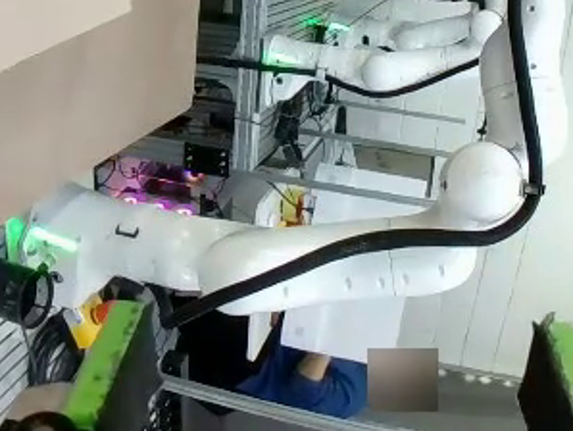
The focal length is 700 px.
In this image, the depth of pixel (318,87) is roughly 241.2 centimetres.
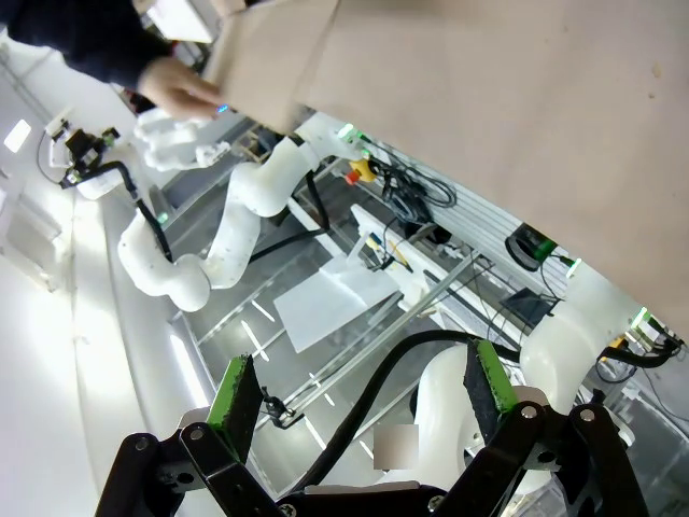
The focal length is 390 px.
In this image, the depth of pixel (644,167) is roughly 25.3 centimetres.
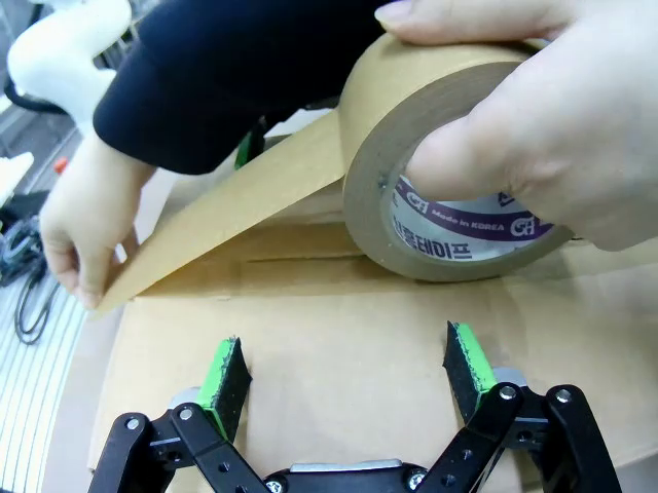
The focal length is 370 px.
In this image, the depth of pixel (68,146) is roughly 257.9 centimetres.
